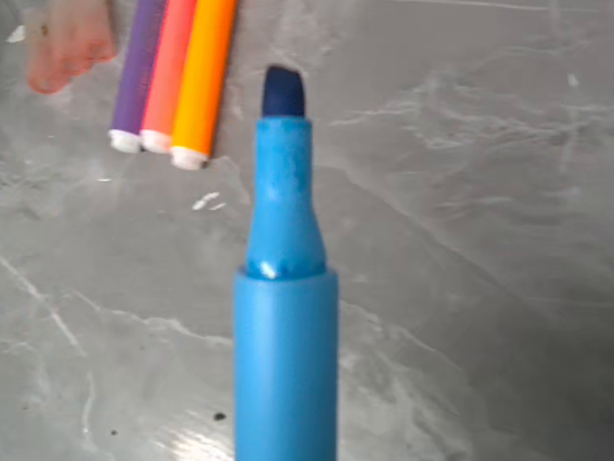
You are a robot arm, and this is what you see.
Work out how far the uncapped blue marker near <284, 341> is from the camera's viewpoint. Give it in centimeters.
6.7 centimetres.

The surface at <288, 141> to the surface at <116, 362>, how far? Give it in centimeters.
17.4 centimetres.

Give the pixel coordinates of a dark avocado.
This image doesn't seem to have a dark avocado in it.

